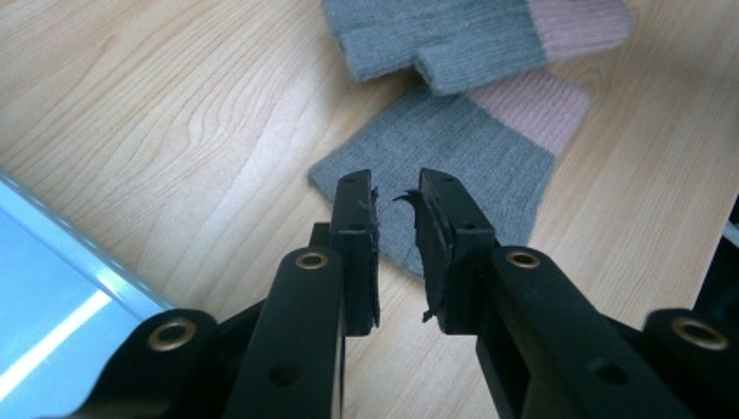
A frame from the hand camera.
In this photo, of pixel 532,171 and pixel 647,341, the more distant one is pixel 532,171.
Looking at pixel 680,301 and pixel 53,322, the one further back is pixel 680,301.
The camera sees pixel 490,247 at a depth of 8.2 cm.
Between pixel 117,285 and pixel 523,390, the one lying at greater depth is pixel 117,285.
